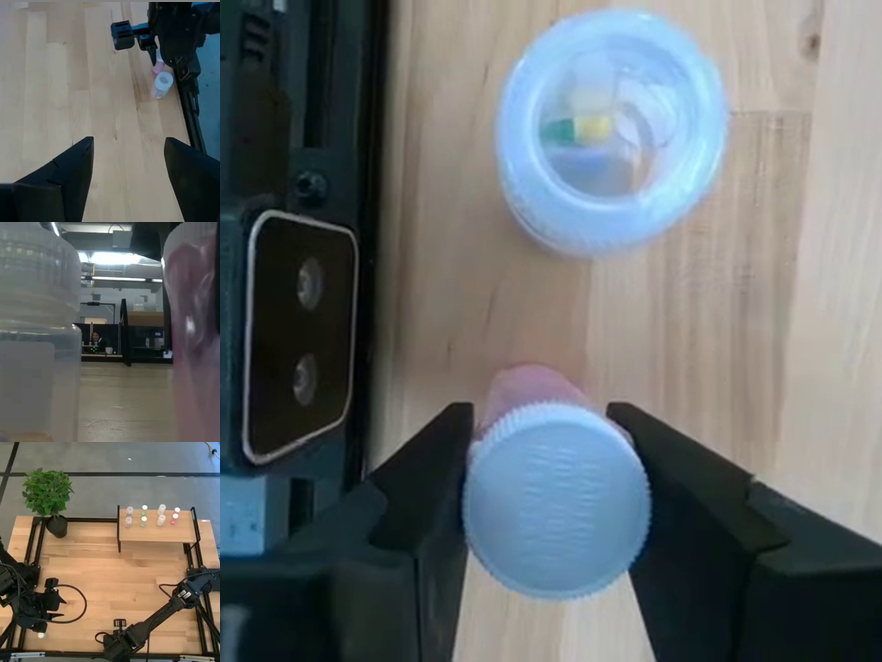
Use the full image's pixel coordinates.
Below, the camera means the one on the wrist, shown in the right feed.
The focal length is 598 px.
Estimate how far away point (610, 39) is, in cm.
7.7
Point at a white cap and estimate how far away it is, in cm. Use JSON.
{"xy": [557, 500], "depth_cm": 8.1}
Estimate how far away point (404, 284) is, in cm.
14.4
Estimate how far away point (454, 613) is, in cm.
8.4
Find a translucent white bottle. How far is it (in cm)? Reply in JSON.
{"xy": [610, 126], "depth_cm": 7.9}
